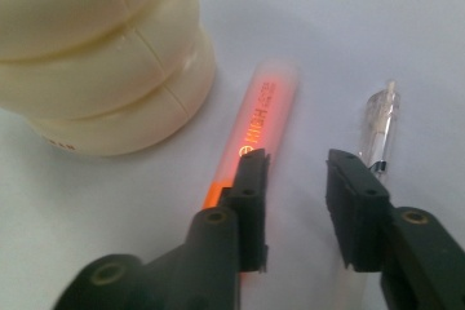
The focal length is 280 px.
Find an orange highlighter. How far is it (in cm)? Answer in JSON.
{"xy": [264, 116], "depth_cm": 14.0}
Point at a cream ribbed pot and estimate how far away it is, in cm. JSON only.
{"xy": [96, 71], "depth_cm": 10.0}
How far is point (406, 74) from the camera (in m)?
0.16
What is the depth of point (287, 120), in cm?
15.1
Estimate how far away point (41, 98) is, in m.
0.10
